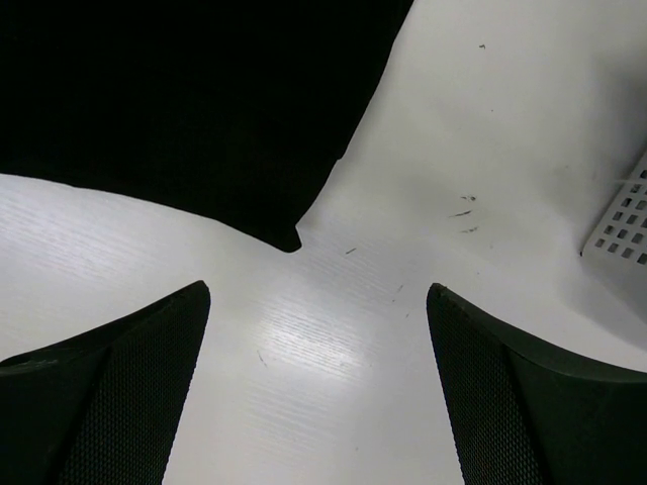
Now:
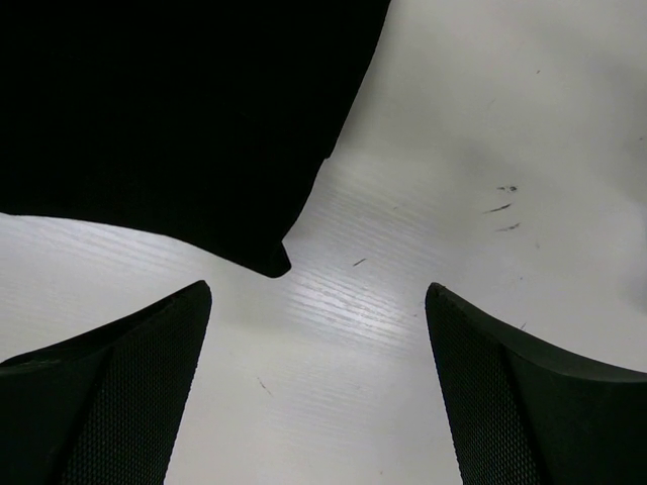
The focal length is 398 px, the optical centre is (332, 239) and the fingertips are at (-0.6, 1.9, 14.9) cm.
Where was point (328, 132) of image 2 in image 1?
[340, 137]
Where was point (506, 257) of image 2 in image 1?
[467, 254]
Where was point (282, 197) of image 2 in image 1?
[299, 187]
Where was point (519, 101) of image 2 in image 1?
[478, 131]
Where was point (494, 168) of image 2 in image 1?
[458, 183]
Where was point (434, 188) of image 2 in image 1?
[412, 193]
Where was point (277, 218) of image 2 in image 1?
[293, 203]
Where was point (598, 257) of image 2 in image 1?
[539, 258]
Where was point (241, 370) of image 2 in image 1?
[244, 341]
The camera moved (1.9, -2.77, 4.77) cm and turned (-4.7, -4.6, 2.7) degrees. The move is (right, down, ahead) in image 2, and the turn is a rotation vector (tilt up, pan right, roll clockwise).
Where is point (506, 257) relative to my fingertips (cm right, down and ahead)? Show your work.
Match in image 1: (467, 254)
Lens distortion: small
With the camera's turn undone = (467, 254) rotated by (4.7, 4.6, -2.7) degrees = (504, 214)
Parallax in y = 214 − 257 = -43 px
Pixels from centre = 214 − 239 = -25 px
Depth = (focal length × move down − pixels from centre × move ahead) / parallax = (398 × (-2.77) − (-25) × 4.77) / (-43) = (-1102.46 − (-119.25)) / (-43) = -983.21 / (-43) = 22.9 cm
Right of the camera = (x − centre x) × depth / focal length = (506 − 332) × 22.9 / 398 = 10.0 cm
Down from the camera = (y − centre y) × depth / focal length = (257 − 239) × 22.9 / 398 = 1.0 cm
From the fingertips = (right, down, depth) − fingertips = (10.0, 1.0, 22.9) − (-0.6, 1.9, 14.9) = (10.6, -0.9, 8.0) cm
Between the fingers? no
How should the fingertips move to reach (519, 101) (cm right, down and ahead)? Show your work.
Match in image 1: (478, 131)
Lens distortion: small
With the camera's turn undone = (478, 131) rotated by (4.7, 4.6, -2.7) degrees = (514, 83)
Parallax in y = 83 − 101 = -18 px
Pixels from centre = 83 − 239 = -156 px
Depth = (focal length × move down − pixels from centre × move ahead) / parallax = (398 × (-2.77) − (-156) × 4.77) / (-18) = (-1102.46 − (-744.12)) / (-18) = -358.34 / (-18) = 19.9 cm
Right of the camera ≈ 9.4 cm
Down from the camera ≈ -7.0 cm
From the fingertips = (right, down, depth) − fingertips = (9.4, -7.0, 19.9) − (-0.6, 1.9, 14.9) = (10.0, -8.9, 5.0) cm
Between the fingers? no
